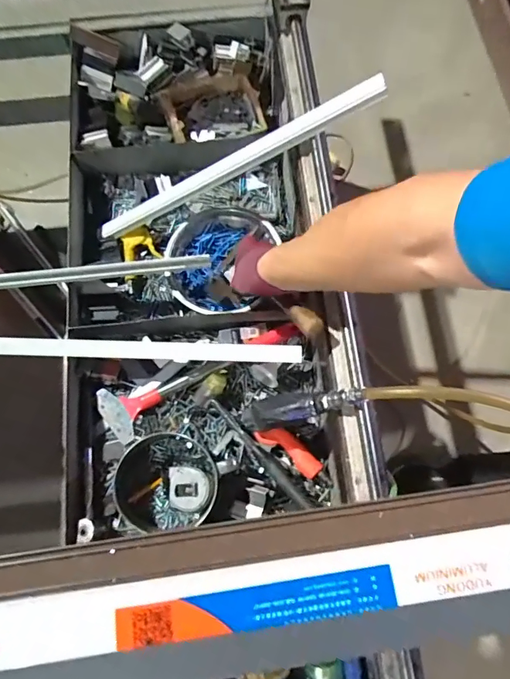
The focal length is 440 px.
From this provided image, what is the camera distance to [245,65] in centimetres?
89.2

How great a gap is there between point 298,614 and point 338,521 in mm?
81

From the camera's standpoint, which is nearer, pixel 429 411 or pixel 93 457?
pixel 93 457

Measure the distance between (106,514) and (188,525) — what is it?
0.140 m

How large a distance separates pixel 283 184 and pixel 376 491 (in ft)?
2.004

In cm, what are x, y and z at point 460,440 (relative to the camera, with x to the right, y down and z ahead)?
(55.4, 27.4, 118.4)

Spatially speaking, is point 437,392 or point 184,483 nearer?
point 437,392

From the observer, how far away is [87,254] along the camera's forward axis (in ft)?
2.730

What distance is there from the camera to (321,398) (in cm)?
56.3

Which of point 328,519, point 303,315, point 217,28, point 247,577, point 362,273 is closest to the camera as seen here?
point 247,577

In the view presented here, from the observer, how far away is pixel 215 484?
65.6cm

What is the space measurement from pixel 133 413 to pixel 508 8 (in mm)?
756

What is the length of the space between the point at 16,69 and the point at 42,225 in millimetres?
553

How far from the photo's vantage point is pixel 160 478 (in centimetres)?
69.0

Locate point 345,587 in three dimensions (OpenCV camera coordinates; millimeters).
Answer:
(51, 140, 248)

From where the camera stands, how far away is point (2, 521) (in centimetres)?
119.3

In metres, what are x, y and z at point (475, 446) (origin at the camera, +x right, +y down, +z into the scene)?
(0.592, 0.287, 1.179)

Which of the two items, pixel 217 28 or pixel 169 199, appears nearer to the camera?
pixel 169 199

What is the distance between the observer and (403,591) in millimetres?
247

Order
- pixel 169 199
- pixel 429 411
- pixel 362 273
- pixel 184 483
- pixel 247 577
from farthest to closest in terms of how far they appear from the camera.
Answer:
1. pixel 429 411
2. pixel 169 199
3. pixel 184 483
4. pixel 362 273
5. pixel 247 577

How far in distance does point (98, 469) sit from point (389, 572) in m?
0.580

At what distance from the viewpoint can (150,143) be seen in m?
0.830

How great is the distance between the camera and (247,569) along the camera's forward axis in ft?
0.862
